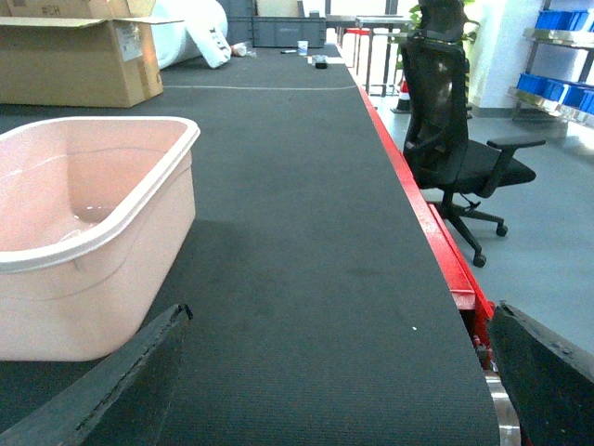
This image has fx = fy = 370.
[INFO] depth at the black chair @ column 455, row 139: 164.4 centimeters
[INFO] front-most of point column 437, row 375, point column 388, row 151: point column 437, row 375
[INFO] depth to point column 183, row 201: 47.9 centimeters
